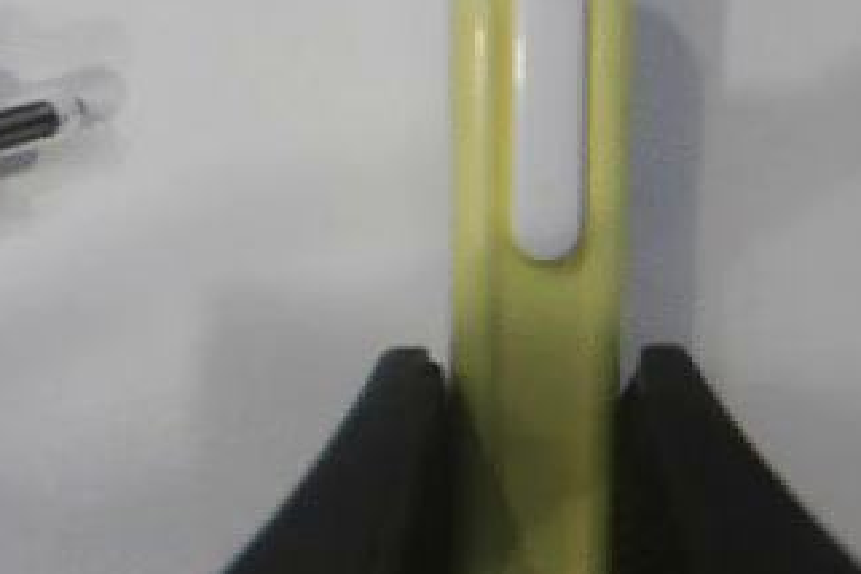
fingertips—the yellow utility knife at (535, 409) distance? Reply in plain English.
The yellow utility knife at (535, 409) is located 1.1 cm from the end effector's fingertips.
